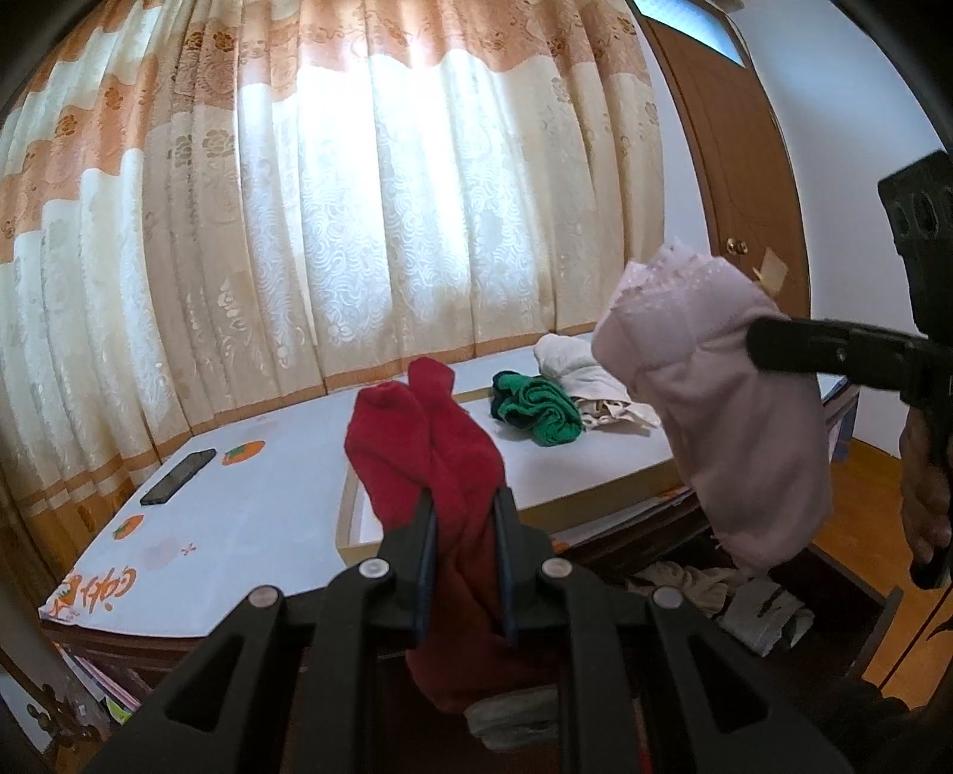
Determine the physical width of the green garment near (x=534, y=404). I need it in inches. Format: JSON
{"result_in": 2.1}
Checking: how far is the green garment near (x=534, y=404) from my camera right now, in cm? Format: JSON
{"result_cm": 33.4}
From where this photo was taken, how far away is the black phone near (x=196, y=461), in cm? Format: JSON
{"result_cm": 46.5}
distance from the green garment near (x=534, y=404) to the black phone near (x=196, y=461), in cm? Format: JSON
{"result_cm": 52.1}
